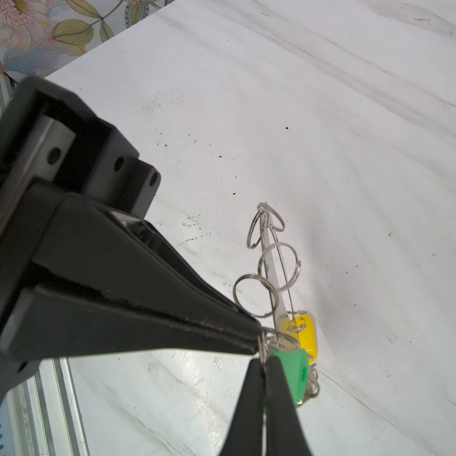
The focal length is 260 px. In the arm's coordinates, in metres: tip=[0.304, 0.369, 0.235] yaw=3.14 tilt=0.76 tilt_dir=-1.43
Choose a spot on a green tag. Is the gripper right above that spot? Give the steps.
Green tag: pixel (294, 360)
Where the gripper would land: (285, 327)
Gap right in the picture ~ 0.013 m
Gap up in the picture ~ 0.001 m
Picture right, in the arm's axes = (cos(yaw), sin(yaw)) = (cos(3.14), sin(3.14)) = (-1.000, 0.002)
Picture up, in the arm's axes = (-sin(yaw), cos(yaw)) = (-0.002, -1.000)
Move = gap right * picture right + gap up * picture up = 0.013 * (-1.000, 0.002) + 0.001 * (-0.002, -1.000) = (-0.013, -0.001) m
Goal = tip + move = (0.304, 0.369) + (-0.013, -0.001) = (0.291, 0.368) m
Distance to move = sqrt((-0.013)**2 + (-0.001)**2) = 0.013 m
Lined up (within 0.02 m)? 0.013 < 0.02, so yes
